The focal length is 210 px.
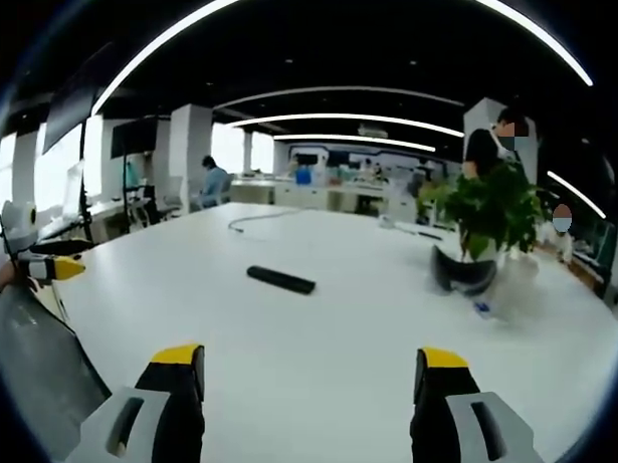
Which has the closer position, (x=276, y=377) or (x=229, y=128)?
(x=276, y=377)

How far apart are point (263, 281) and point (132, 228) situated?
2.186 metres

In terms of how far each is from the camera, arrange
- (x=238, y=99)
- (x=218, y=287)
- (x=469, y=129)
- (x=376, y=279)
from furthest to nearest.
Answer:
(x=238, y=99) → (x=469, y=129) → (x=376, y=279) → (x=218, y=287)

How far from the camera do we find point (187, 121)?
2.905m

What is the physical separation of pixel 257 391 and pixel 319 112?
16.655 feet

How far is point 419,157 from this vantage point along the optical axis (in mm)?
4891

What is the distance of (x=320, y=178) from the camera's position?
3375 millimetres

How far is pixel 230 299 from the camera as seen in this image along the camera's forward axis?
344 millimetres

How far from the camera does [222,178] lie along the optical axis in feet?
8.612

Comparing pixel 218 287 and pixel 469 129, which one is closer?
pixel 218 287

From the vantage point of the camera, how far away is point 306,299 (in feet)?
1.193

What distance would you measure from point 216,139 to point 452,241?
490.3 centimetres

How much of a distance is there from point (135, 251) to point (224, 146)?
15.498ft

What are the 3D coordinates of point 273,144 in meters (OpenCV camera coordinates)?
(-0.940, -2.378, 5.357)

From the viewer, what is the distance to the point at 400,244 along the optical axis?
0.696 m

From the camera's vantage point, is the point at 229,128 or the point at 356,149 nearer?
the point at 229,128

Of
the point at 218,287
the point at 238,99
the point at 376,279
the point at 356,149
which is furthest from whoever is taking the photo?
the point at 356,149

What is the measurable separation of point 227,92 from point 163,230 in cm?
348.7

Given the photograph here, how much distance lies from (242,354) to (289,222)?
686 millimetres

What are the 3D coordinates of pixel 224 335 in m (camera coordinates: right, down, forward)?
(-0.120, 0.146, 0.257)

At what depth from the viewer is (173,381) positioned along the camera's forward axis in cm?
5.8

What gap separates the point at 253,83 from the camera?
9.223 feet

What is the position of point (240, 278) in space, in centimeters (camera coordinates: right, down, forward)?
(-14.3, 9.7, 41.9)
